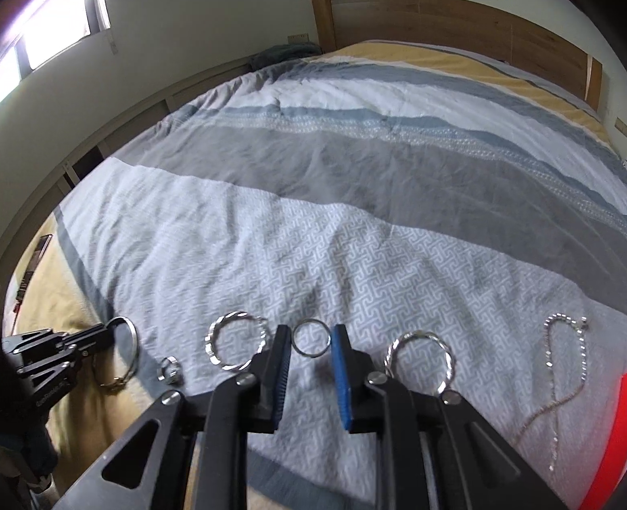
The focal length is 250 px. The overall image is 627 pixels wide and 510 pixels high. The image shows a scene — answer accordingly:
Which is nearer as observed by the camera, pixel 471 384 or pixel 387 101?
pixel 471 384

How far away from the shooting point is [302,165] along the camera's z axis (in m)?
0.263

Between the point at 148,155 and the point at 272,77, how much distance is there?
1.980 feet

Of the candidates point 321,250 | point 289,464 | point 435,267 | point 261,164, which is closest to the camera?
point 289,464

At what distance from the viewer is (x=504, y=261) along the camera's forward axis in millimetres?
144

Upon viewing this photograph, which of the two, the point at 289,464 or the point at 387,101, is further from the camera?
the point at 387,101

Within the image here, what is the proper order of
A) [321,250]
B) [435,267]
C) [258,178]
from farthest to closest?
[258,178], [321,250], [435,267]

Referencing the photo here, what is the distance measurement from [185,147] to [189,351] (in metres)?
0.364

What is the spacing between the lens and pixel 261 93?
554 millimetres

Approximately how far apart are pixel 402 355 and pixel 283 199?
0.548 ft

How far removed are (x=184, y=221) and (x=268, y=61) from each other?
61.84 inches

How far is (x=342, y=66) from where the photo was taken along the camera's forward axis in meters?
0.775

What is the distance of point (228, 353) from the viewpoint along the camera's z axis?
13.6cm

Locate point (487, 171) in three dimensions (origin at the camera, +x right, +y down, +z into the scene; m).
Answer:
(0.191, -0.095, 0.214)

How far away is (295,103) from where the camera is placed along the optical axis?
0.440m

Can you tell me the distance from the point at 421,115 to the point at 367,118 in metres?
0.094

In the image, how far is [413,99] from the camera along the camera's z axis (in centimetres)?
39.9

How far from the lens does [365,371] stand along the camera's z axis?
0.081m

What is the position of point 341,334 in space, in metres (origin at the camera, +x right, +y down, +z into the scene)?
(0.013, 0.036, 0.108)

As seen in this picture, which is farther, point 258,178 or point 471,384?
point 258,178

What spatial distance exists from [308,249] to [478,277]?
4.84 inches

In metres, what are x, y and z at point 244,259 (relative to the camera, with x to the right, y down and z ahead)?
(-0.052, 0.003, 0.183)

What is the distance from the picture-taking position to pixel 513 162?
0.225 metres
